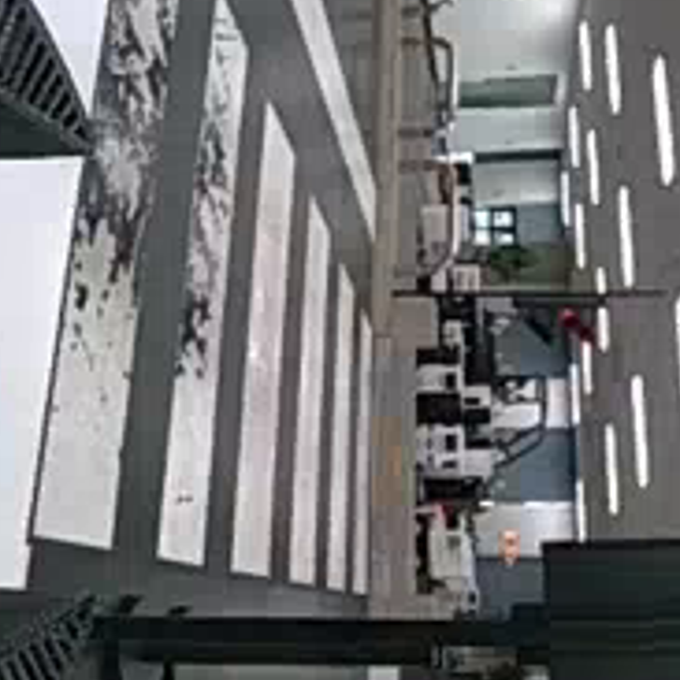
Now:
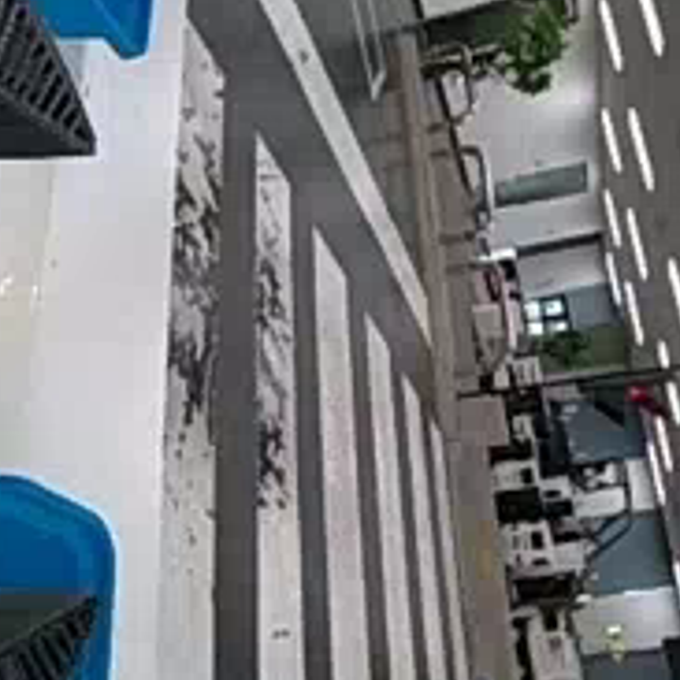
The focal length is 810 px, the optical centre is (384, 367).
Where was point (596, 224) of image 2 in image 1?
[557, 141]
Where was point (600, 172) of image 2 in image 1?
[569, 87]
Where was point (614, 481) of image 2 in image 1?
[534, 396]
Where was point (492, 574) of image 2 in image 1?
[402, 469]
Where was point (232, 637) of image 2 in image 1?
[136, 496]
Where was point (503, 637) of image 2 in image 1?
[405, 529]
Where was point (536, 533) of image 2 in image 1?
[451, 436]
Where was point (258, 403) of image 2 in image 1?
[188, 270]
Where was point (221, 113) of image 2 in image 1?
out of view
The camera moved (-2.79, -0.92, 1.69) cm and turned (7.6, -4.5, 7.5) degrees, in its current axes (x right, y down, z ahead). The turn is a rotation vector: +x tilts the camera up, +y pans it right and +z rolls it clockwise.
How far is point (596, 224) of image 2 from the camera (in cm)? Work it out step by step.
Same point in image 1: (557, 141)
Lens distortion: small
Corrected for the turn = (557, 141) rotated by (-7.6, 4.5, -7.5) degrees = (595, 226)
Parallax in y = 226 - 224 = 2 px, too small to triangulate
Depth ≈ 879.8 cm
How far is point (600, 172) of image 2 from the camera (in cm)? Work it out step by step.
Same point in image 1: (569, 87)
Lens distortion: small
Corrected for the turn = (569, 87) rotated by (-7.6, 4.5, -7.5) degrees = (598, 173)
Parallax in x = 598 - 600 = -2 px, too small to triangulate
Depth ≈ 873.0 cm
